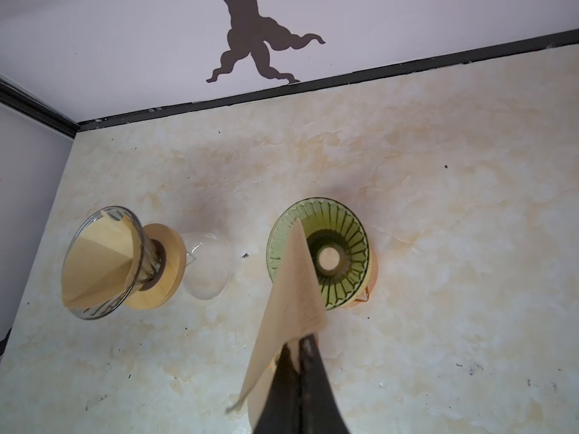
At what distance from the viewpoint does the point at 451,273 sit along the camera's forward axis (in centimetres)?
31.2

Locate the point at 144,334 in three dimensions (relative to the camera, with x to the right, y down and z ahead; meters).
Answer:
(-0.250, 0.189, 0.440)

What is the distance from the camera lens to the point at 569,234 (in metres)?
0.281

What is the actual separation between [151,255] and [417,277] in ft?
1.092

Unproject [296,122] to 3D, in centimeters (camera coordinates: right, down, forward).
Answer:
(1.4, -16.5, 44.5)

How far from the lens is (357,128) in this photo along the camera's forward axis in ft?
1.320

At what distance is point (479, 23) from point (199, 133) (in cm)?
52.8

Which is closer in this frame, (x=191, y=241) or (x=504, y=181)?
(x=504, y=181)

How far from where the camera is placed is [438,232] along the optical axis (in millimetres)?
327

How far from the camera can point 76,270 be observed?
278 millimetres

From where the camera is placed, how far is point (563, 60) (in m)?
0.325

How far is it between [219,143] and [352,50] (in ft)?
0.986

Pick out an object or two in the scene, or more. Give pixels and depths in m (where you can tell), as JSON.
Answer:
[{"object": "filter", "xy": [292, 293]}, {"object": "ribbed green dripper", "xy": [352, 232], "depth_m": 0.229}]

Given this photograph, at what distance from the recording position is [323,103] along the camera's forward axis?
1.427 feet

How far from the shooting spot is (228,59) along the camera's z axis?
465 mm

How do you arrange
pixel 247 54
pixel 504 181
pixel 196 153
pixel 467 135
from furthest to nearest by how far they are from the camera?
pixel 196 153 → pixel 247 54 → pixel 467 135 → pixel 504 181

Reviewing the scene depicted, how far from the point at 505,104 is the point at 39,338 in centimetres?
91.5

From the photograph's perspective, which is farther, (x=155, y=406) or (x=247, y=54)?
(x=247, y=54)
